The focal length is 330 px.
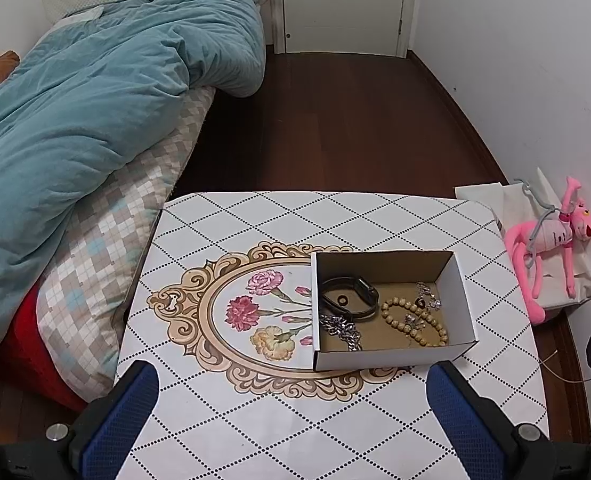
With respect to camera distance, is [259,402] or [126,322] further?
[126,322]

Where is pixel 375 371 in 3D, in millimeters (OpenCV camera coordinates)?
(96, 153, 355)

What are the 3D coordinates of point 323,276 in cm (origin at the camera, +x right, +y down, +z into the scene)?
(3.5, 4.5, 40.5)

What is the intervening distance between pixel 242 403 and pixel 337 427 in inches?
4.39

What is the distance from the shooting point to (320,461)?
292 millimetres

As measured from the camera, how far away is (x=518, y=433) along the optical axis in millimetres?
59

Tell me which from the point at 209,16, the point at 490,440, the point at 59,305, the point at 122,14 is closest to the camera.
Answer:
the point at 490,440

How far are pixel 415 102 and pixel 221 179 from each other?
1163mm

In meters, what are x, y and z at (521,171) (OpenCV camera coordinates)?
(0.845, -0.273, 0.993)

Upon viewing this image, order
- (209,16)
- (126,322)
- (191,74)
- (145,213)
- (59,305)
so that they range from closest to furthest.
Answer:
(59,305) < (126,322) < (145,213) < (191,74) < (209,16)

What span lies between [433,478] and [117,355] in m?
0.441

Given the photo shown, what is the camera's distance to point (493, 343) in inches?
14.36

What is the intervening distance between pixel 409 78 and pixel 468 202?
168.8 centimetres

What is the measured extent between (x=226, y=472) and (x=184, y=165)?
1.893ft

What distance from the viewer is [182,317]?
401 millimetres

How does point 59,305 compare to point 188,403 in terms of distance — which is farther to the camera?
point 59,305

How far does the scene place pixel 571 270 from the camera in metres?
0.671

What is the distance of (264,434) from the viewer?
312 millimetres

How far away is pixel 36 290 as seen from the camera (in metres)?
0.361

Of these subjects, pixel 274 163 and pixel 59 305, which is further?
pixel 274 163

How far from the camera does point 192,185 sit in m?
1.213

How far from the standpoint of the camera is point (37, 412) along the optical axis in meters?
0.673

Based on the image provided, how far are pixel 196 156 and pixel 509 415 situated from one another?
4.452 ft
